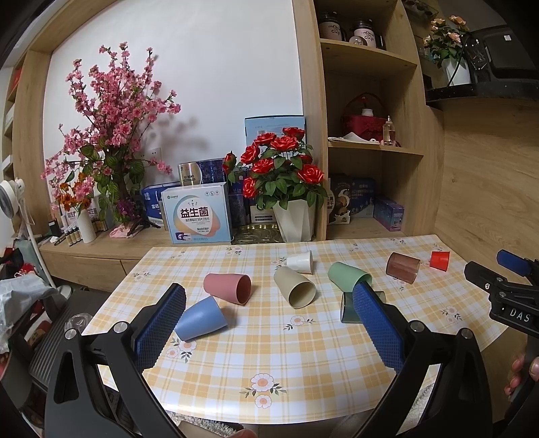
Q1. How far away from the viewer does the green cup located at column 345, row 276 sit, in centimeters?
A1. 45.9 cm, roughly.

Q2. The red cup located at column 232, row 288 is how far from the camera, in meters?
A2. Around 0.438 m.

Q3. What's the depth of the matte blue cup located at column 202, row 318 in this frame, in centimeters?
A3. That's 35.7 cm.

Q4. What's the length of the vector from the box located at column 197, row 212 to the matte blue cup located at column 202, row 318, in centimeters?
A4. It's about 51.8 cm.

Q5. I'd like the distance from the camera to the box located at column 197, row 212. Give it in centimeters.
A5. Estimated at 79.5 cm.

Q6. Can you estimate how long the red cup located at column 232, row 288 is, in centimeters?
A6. Roughly 11.8 cm.

